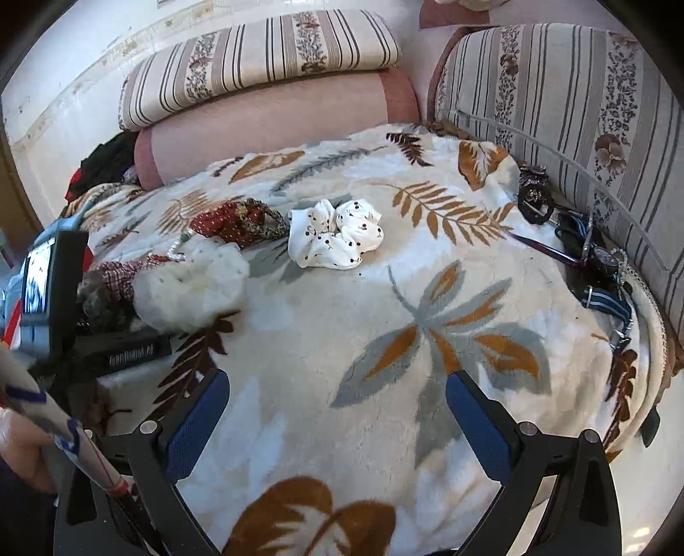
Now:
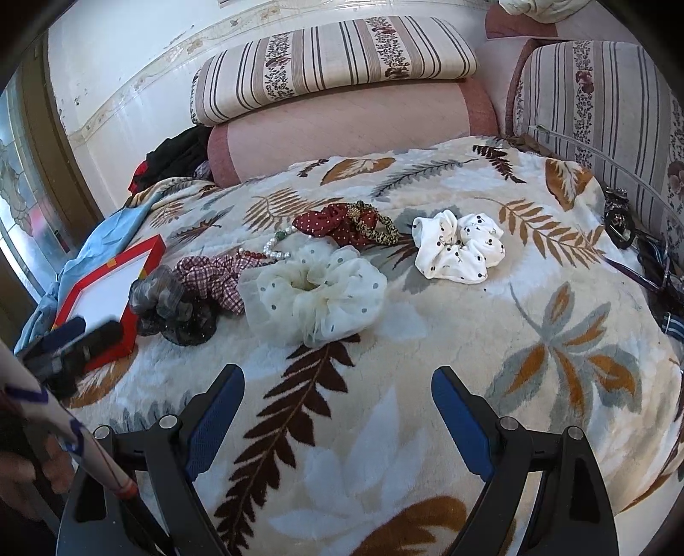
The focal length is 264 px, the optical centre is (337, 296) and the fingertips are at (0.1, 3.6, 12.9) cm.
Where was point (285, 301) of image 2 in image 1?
[170, 298]
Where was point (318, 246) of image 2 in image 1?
[207, 246]
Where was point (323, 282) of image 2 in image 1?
[203, 279]
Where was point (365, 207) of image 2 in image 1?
[255, 204]
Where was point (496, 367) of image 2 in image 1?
[358, 350]
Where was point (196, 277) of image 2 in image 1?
[109, 280]
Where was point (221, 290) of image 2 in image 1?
[132, 291]
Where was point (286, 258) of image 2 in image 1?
[182, 259]
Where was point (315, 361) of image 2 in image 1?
[197, 351]
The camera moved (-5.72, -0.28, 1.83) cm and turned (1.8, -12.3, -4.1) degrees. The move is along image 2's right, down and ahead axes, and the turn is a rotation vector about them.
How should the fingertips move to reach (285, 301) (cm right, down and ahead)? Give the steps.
Same point in image 1: (170, 298)
Lens distortion: too large to triangulate
Estimated depth ≈ 19.4 cm
Right of the camera = (x - centre x) · depth / focal length = (285 - 337) · 19.4 / 264 = -3.8 cm
Down from the camera = (y - centre y) · depth / focal length = (301 - 296) · 19.4 / 264 = 0.4 cm
From the fingertips = (right, down, depth) - fingertips = (-3.8, 0.4, 19.4) - (0.1, 3.6, 12.9) = (-3.9, -3.2, 6.5) cm
Between the fingers? no
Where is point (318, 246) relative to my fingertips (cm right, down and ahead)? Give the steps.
Same point in image 1: (207, 246)
Lens distortion: too large to triangulate
Estimated depth ≈ 24.6 cm
Right of the camera = (x - centre x) · depth / focal length = (318 - 337) · 24.6 / 264 = -1.8 cm
Down from the camera = (y - centre y) · depth / focal length = (246 - 296) · 24.6 / 264 = -4.7 cm
From the fingertips = (right, down, depth) - fingertips = (-1.8, -4.7, 24.6) - (0.1, 3.6, 12.9) = (-1.9, -8.3, 11.7) cm
Between the fingers? no
